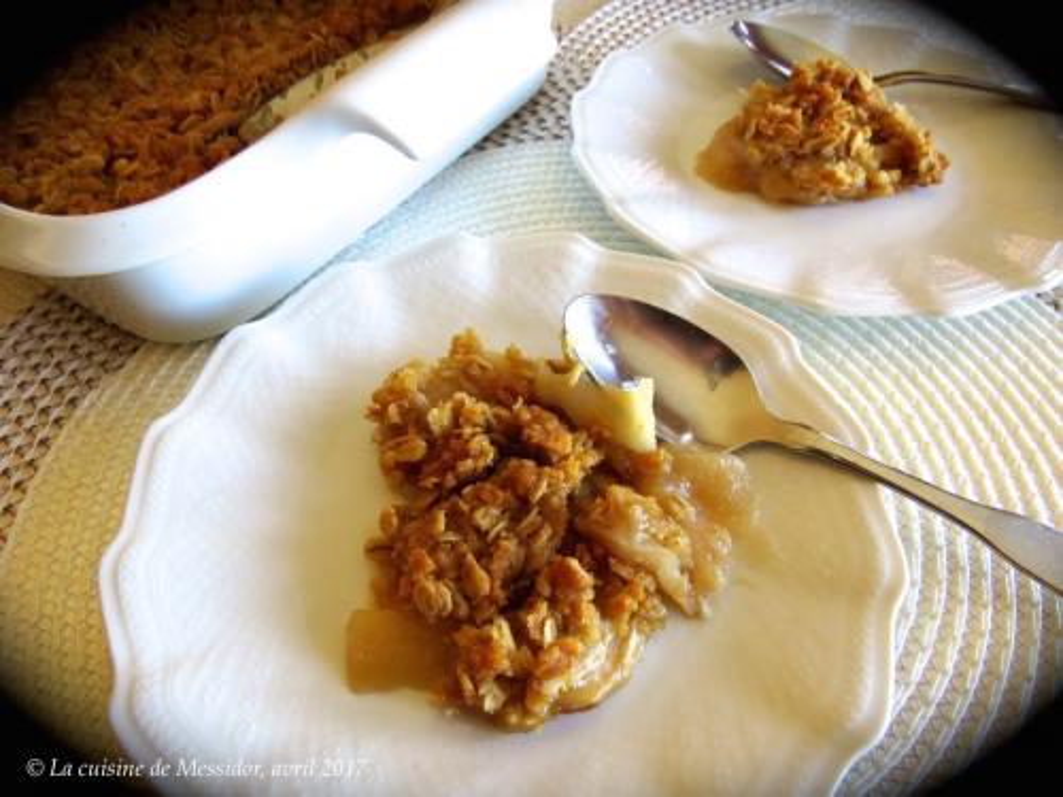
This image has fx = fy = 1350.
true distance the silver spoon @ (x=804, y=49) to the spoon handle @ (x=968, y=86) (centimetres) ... 7
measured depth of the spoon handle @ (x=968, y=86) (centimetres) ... 56
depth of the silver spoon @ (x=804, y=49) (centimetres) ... 57
